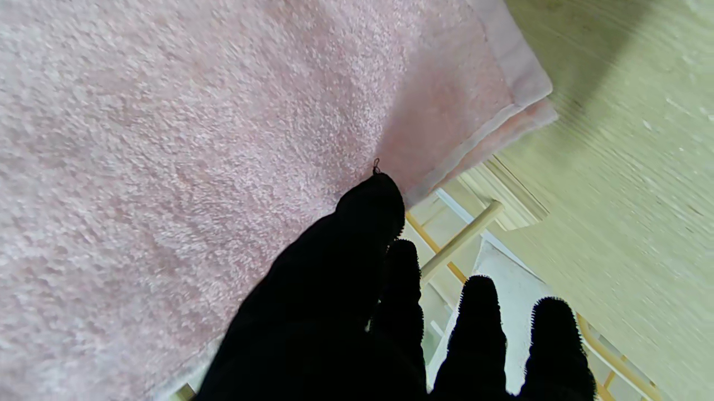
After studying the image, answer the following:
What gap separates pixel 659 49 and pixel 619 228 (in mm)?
132

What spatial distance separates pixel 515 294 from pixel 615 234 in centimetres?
23.6

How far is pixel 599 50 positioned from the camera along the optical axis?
158mm

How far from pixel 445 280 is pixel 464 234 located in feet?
0.713

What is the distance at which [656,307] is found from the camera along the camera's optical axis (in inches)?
9.40

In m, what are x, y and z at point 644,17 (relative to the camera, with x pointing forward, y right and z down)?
(0.134, 0.126, -0.083)

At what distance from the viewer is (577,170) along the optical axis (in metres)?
0.217

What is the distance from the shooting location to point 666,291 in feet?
0.726

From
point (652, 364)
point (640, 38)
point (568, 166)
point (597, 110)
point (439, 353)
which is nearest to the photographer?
point (640, 38)

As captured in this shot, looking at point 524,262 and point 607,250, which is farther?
point 524,262

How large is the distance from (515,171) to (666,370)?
236 mm

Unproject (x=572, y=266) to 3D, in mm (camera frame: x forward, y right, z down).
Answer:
(291, 199, 62)

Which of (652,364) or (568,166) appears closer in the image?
(568,166)

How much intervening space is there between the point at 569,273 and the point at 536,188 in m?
0.106

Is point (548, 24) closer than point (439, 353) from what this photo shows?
Yes

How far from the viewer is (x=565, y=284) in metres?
0.319

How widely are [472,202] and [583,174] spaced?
138 millimetres

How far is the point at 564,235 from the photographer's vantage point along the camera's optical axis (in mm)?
271

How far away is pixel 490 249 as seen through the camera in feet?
1.495

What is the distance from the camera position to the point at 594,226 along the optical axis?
0.778 ft

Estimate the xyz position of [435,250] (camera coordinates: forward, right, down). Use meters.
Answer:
(0.510, 0.118, 0.082)

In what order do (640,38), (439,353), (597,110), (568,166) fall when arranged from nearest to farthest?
1. (640,38)
2. (597,110)
3. (568,166)
4. (439,353)

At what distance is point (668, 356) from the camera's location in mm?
262
